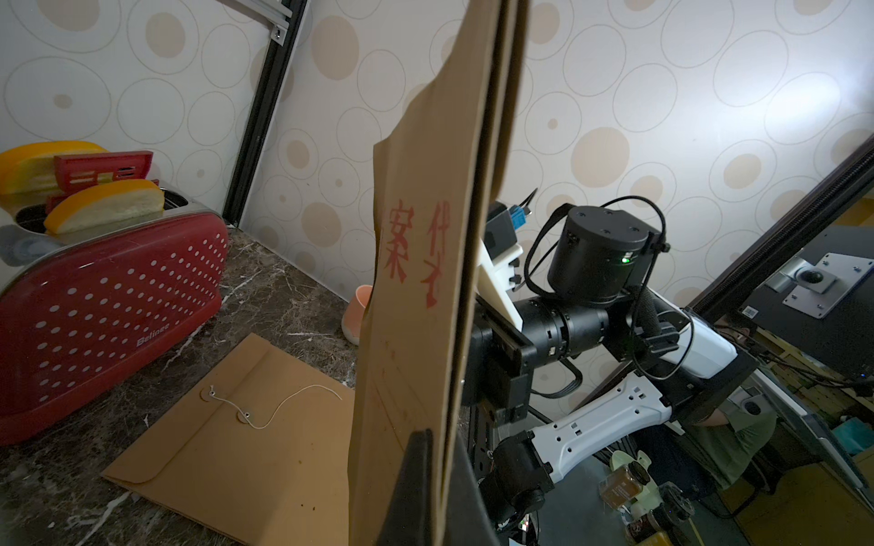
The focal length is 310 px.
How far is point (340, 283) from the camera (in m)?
0.804
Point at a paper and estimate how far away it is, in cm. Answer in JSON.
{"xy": [262, 484], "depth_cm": 37.8}
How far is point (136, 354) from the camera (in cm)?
37.8
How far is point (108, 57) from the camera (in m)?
0.409
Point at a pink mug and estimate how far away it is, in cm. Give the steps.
Pixel: (353, 315)
Opposite edges: (348, 340), (361, 286)
Size in pixels = sqrt((361 - 348)^2 + (340 - 286)^2) = 56 px
Real size ≈ 10.9 cm
Depth = focal length * real size / size in pixels = 310 * 10.9 / 56 = 60.3 cm
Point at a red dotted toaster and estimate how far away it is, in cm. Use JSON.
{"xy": [107, 292], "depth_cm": 29.9}
